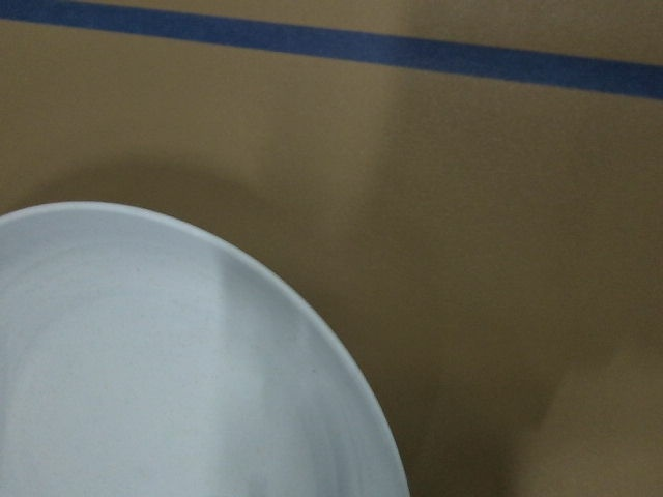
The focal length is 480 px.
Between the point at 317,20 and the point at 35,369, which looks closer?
the point at 317,20

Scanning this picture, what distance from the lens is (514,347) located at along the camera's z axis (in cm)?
16.7

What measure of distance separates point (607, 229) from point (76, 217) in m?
0.179

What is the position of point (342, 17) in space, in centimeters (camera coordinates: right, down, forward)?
(0.3, -8.0, 16.7)

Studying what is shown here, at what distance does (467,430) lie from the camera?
0.572ft

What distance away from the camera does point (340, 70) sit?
0.554ft

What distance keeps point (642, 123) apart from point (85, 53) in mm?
203

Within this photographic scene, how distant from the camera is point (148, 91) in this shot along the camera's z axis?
0.185m

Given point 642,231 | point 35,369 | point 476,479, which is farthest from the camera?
point 35,369

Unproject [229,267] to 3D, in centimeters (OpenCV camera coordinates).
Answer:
(-3.5, 0.7, 16.1)

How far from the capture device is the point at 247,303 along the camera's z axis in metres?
0.169

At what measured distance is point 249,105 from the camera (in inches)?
6.99

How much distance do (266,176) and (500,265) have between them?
0.295 feet

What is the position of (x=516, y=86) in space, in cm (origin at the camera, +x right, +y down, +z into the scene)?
(6.0, -5.3, 15.7)

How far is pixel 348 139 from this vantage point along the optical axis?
0.561 ft

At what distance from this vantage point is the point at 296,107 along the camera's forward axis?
0.174 metres

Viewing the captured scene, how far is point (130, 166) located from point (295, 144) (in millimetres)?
69

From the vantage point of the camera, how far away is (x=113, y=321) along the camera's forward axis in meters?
0.191

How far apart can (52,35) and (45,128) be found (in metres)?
0.037

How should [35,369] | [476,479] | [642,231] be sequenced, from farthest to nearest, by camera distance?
1. [35,369]
2. [476,479]
3. [642,231]

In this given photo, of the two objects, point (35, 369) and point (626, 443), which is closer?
point (626, 443)

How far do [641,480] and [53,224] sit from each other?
22.4 cm
